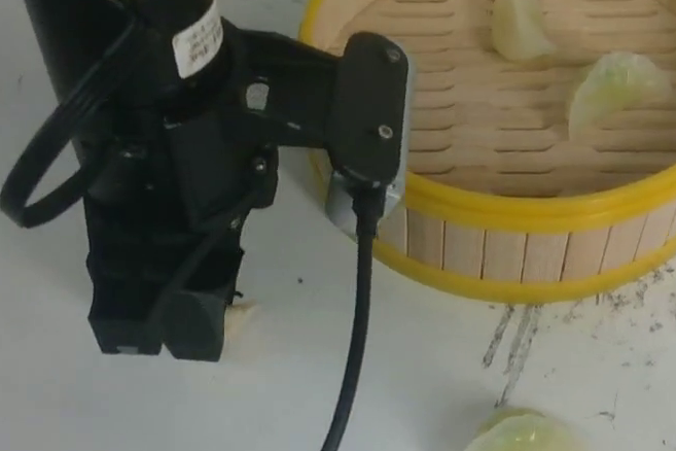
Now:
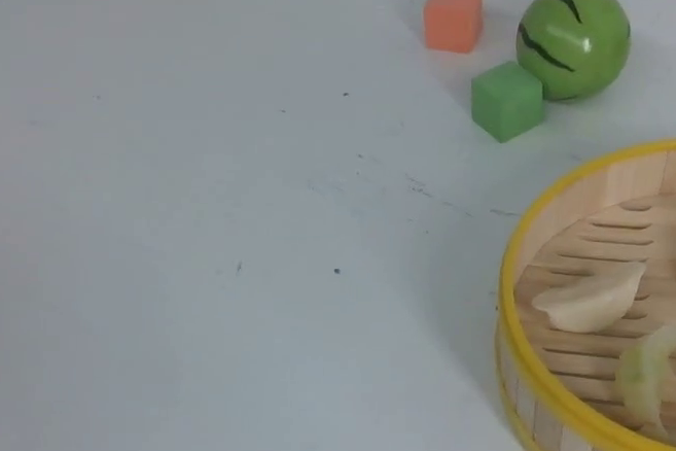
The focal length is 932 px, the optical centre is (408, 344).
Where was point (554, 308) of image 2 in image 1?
hidden
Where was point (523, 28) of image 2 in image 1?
out of view
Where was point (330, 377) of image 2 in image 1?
hidden
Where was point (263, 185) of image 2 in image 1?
out of view
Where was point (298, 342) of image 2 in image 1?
hidden
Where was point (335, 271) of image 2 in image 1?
hidden
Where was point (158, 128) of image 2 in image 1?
out of view
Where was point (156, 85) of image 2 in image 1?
out of view
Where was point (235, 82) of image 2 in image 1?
out of view
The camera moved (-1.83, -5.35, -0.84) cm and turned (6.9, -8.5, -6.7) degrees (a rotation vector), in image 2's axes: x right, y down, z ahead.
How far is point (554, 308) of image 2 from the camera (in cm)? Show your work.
In image 1: hidden, so can't triangulate
Depth ≈ 48.9 cm
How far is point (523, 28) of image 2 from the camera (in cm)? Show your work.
In image 1: out of view, so can't triangulate
Depth ≈ 64.7 cm
